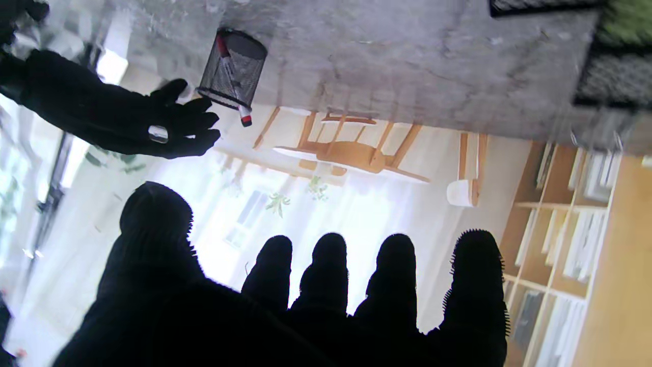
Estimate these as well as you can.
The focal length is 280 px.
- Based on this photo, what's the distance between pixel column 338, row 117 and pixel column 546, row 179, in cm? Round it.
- Around 42 centimeters.
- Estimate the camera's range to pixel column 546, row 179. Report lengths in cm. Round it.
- Around 42 centimeters.
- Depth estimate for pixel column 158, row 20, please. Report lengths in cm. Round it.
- Around 45 centimeters.
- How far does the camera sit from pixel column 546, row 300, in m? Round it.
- Around 0.37 meters.
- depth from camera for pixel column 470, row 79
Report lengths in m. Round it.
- Around 0.33 meters.
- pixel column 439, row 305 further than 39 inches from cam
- No.
